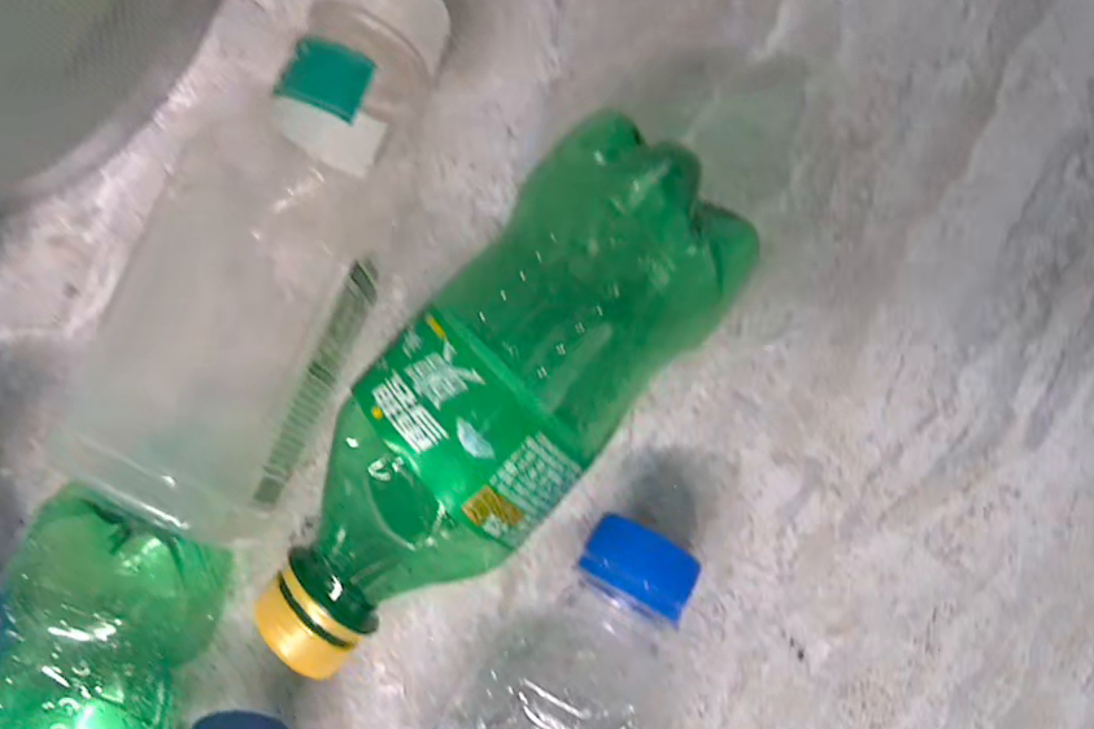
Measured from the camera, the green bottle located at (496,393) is 211 mm away.
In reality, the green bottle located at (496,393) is 56 mm wide.
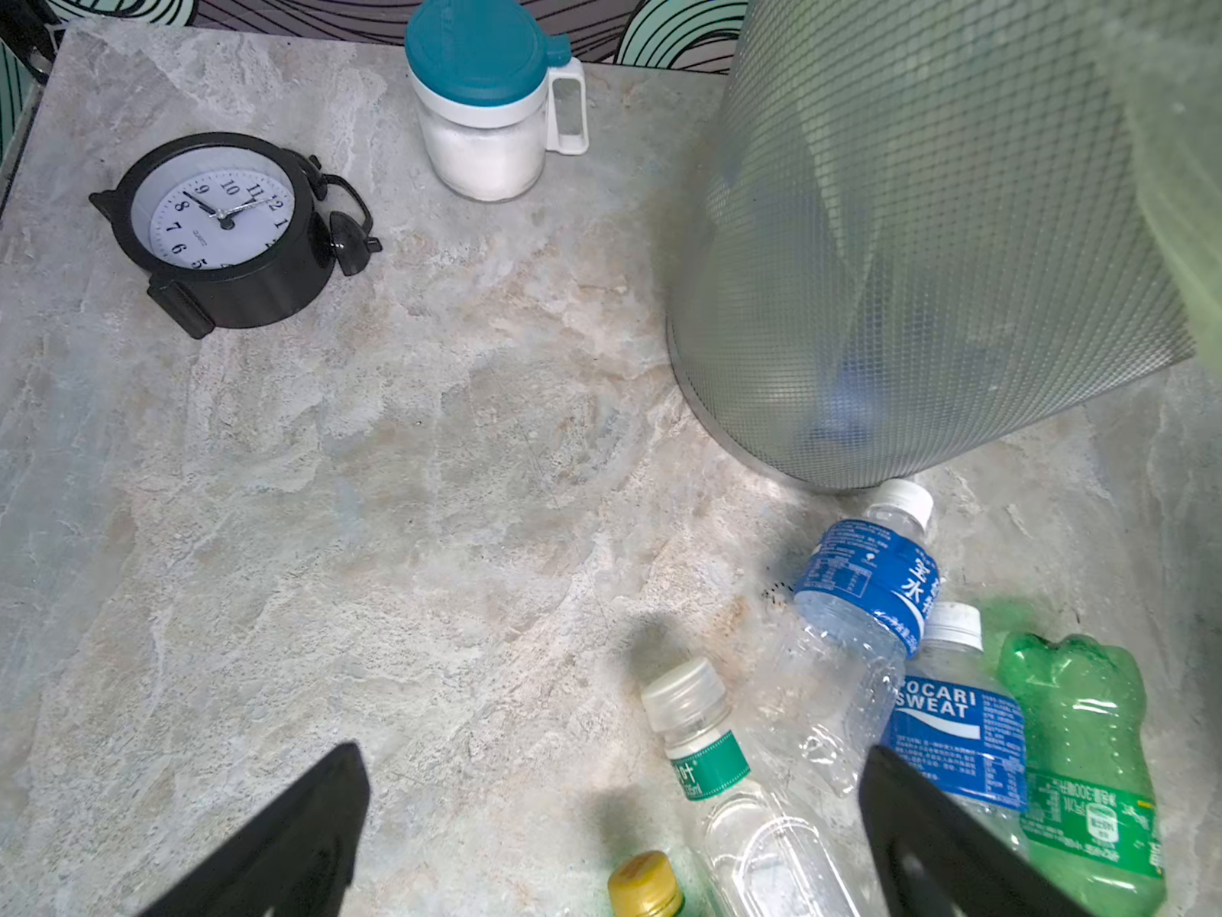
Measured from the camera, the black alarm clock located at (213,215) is 308 mm away.
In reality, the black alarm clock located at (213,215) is 127 mm wide.
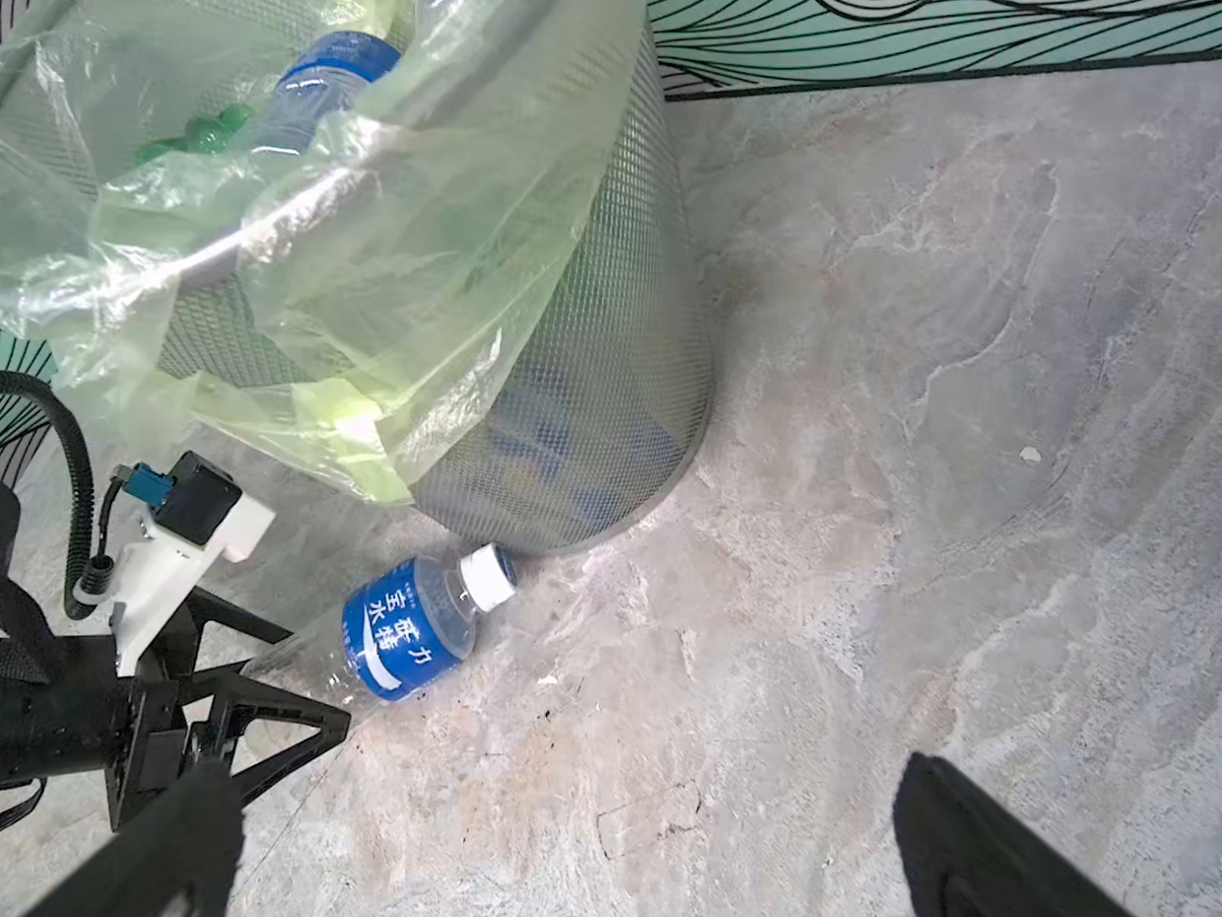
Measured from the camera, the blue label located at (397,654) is 346 mm away.
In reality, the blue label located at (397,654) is 46 mm wide.
